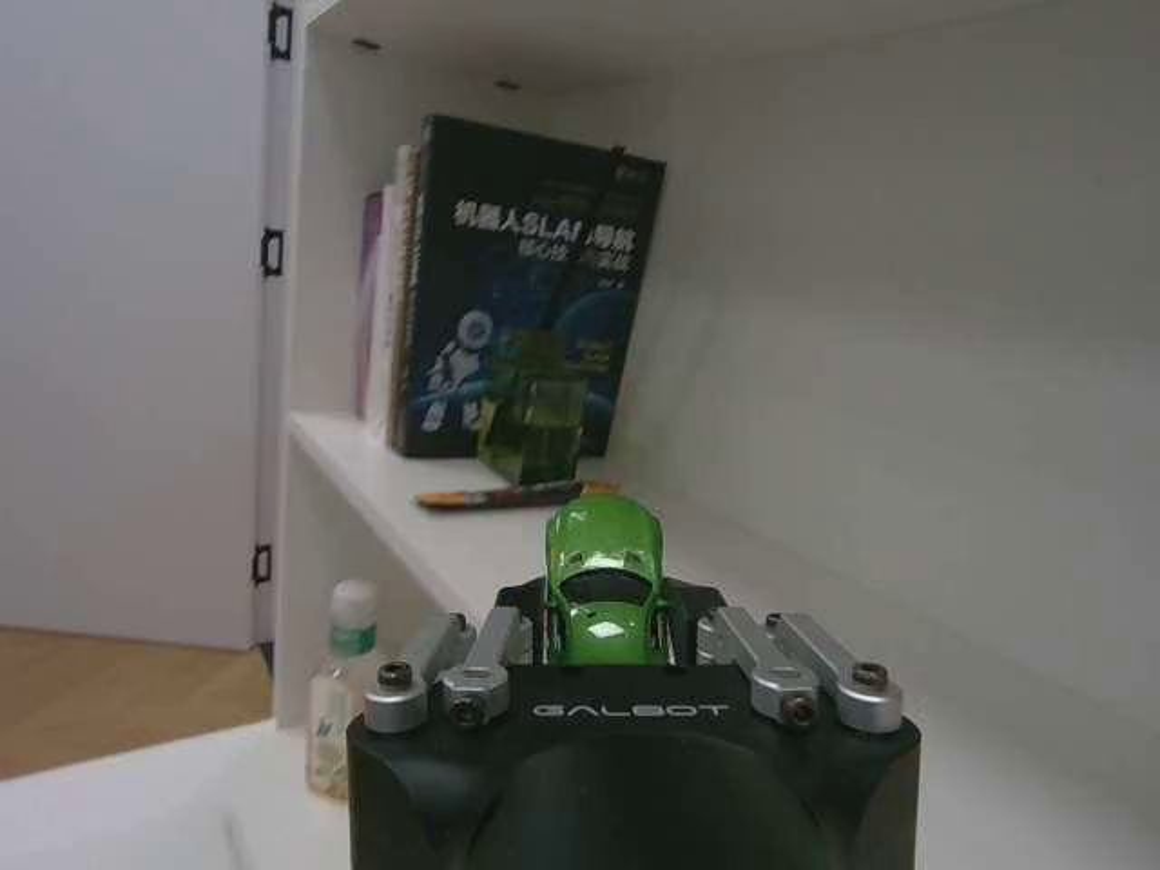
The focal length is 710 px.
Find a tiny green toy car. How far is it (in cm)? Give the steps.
Position in the image: (606, 608)
Edges: (546, 580), (664, 580)
Span in the image = 664 - 546 = 118 px
Actual span ~ 3.5 cm
Distance from the camera = focal length * actual span / span in the image = 710 * 3.5 / 118 = 21.1 cm
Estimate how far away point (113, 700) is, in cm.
181.4
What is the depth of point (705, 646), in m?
0.174
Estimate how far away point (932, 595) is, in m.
0.405
